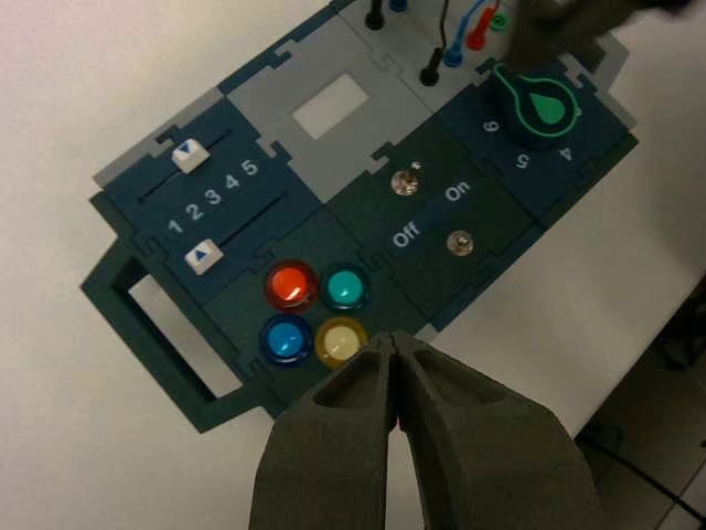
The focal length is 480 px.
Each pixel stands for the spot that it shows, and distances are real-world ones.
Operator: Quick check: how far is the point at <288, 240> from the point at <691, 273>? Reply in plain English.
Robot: I'd say 35.1 centimetres.
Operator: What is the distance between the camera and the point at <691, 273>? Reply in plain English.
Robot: 40.7 centimetres from the camera.
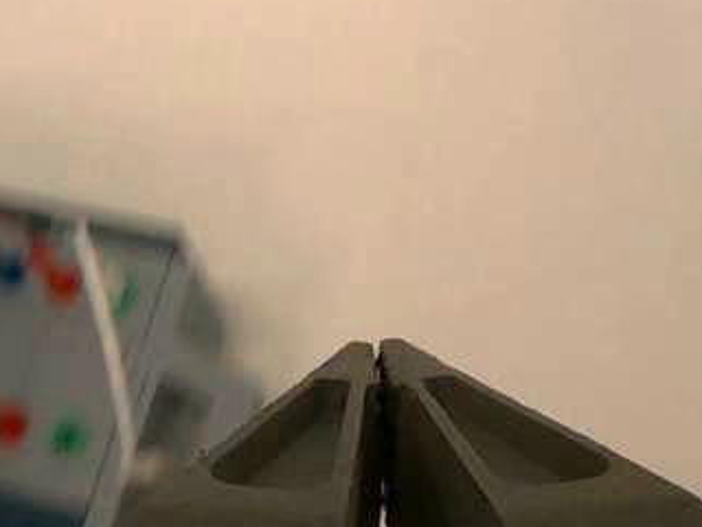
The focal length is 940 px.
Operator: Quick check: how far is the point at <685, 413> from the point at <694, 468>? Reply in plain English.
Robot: I'd say 2.3 centimetres.
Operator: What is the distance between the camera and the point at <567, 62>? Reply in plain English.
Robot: 48.2 centimetres from the camera.
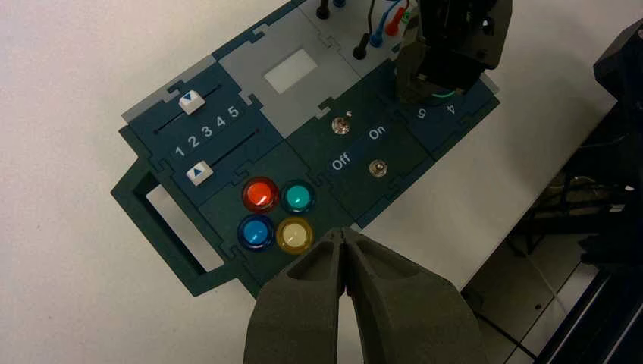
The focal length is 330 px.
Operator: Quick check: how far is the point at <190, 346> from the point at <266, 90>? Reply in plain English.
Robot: I'd say 27.4 centimetres.
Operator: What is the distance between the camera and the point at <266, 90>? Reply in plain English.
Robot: 31.0 centimetres from the camera.
